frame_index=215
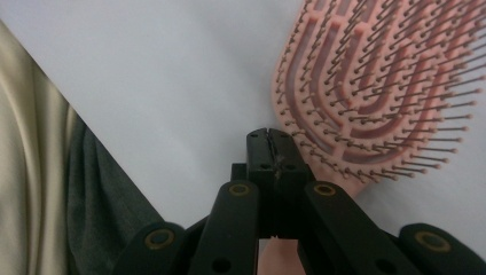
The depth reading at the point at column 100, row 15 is 5.1 in.
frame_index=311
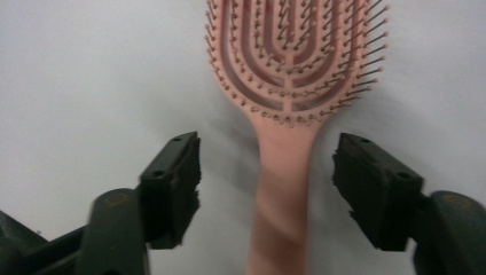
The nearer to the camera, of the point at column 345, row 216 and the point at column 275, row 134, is the point at column 275, row 134.
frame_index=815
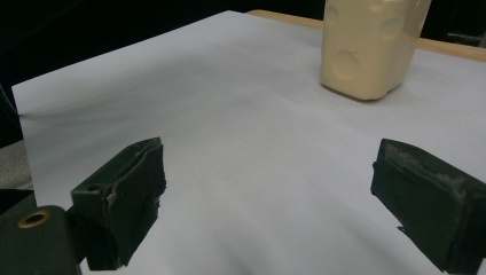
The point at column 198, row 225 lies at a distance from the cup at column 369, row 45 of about 9.0 in.
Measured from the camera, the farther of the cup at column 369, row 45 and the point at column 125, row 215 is the cup at column 369, row 45.
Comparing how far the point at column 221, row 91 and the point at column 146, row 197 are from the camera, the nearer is the point at column 146, row 197.
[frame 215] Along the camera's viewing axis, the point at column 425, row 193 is 4.0 in out.
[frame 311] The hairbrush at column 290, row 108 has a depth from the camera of 4.0 in.
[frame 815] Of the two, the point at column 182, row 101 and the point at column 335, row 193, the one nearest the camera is the point at column 335, row 193.
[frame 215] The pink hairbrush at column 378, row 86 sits 3.7 in from the camera.
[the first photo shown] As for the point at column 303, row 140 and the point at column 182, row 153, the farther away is the point at column 182, row 153.
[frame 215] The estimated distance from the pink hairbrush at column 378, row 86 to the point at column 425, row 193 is 2.0 in.
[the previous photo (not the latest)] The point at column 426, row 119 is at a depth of 4.7 in.
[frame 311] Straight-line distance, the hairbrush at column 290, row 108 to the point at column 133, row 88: 3.1 in.
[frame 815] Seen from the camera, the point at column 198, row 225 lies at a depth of 7.8 in.
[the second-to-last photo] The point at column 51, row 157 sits 5.1 in from the camera.
